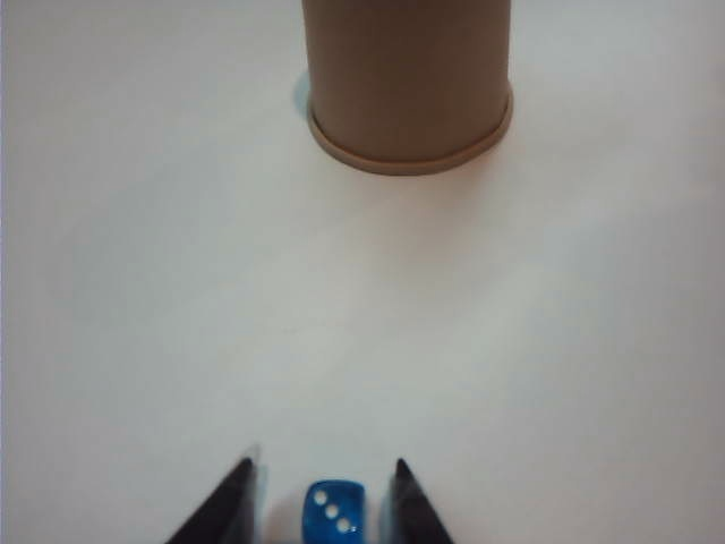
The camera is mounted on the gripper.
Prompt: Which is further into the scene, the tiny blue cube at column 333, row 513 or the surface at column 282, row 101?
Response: the surface at column 282, row 101

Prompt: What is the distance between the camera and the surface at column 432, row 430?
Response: 11.7 centimeters

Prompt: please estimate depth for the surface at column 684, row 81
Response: 18.0 centimeters

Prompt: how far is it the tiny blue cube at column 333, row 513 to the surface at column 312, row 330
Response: 4.9 centimeters

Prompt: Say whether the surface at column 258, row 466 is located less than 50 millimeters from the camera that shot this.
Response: nope

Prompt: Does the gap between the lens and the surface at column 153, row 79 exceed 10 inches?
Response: nope

